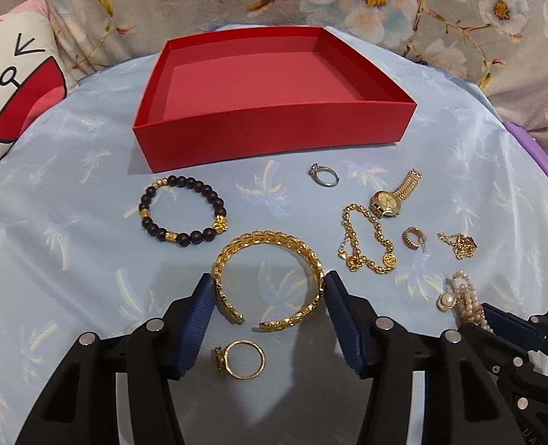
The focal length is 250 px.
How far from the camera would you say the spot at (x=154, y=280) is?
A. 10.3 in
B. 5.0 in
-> B
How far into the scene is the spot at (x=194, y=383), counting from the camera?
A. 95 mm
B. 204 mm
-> A
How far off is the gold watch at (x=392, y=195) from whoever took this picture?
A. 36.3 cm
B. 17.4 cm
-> B
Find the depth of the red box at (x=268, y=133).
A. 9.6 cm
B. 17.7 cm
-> B
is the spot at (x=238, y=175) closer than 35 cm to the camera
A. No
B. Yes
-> B
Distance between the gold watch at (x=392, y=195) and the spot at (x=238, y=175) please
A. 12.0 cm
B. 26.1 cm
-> A
